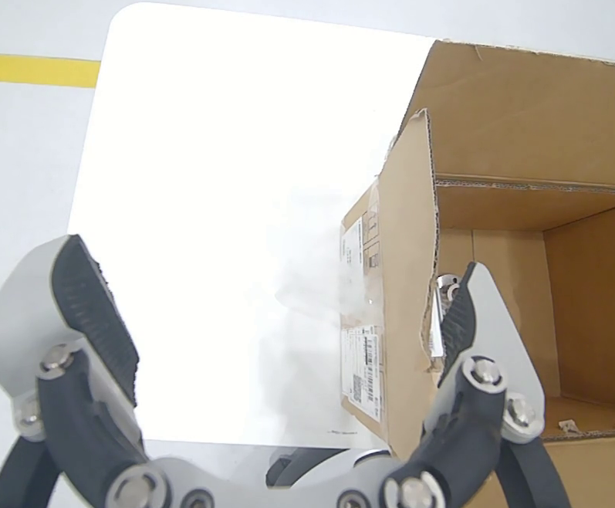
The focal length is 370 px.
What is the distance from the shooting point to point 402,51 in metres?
0.566

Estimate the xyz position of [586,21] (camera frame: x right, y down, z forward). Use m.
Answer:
(1.133, -0.942, 1.478)

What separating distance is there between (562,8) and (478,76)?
1737 mm

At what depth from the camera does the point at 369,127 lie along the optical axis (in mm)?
533

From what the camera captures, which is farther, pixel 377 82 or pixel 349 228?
pixel 377 82

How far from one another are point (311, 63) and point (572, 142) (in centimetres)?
35.7

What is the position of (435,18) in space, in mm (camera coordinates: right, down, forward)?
(476, -873, 1360)

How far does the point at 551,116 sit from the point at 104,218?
0.486 metres

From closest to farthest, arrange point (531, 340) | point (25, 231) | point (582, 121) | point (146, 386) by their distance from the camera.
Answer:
1. point (582, 121)
2. point (146, 386)
3. point (531, 340)
4. point (25, 231)

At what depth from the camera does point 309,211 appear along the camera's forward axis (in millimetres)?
497

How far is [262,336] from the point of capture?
457mm

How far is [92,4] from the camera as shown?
1.164 m

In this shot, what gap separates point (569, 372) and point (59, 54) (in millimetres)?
1542

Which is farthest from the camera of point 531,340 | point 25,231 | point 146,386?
point 25,231

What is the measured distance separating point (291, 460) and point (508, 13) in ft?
5.686

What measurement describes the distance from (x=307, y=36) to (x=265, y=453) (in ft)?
3.219

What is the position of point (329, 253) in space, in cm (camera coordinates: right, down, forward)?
(2.8, -0.1, 49.1)

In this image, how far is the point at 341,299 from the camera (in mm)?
481

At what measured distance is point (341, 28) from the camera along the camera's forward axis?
1.824ft

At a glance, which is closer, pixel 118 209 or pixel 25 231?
pixel 118 209

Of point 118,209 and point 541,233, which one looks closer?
point 118,209

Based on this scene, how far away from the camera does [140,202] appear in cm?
46.1

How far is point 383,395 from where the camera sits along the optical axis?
30.3cm
